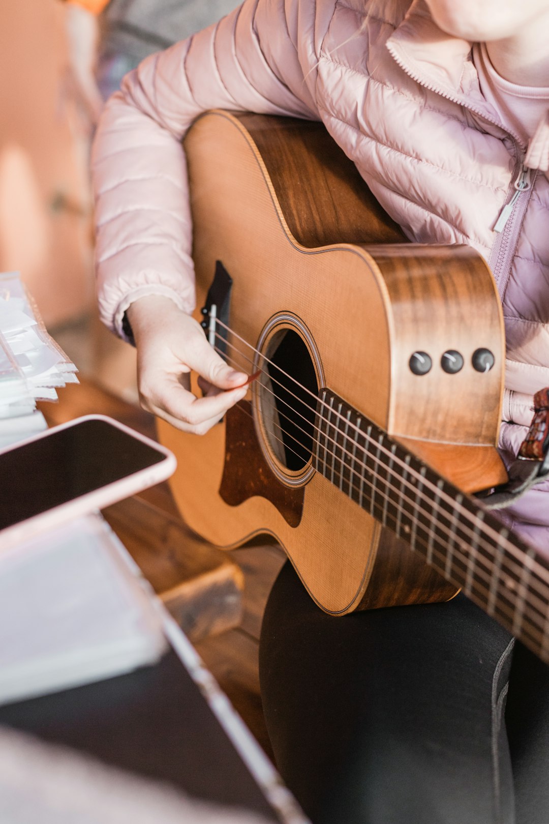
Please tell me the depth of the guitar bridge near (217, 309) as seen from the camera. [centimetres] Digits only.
88.7

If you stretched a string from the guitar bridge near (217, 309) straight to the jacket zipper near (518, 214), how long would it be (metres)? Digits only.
0.306

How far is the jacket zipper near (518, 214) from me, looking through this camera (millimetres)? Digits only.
717

